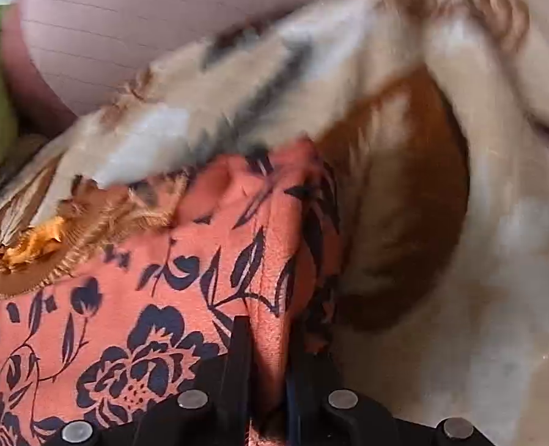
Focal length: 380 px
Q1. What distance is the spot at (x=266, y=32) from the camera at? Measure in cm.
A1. 32.8 cm

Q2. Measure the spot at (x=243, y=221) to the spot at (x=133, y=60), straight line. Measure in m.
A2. 0.339 m

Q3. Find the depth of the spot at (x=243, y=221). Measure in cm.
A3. 15.7 cm

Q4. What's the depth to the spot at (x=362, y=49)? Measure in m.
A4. 0.229 m

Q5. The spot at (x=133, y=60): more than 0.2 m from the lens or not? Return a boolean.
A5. true

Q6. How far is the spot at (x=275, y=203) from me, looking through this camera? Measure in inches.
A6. 5.6 in

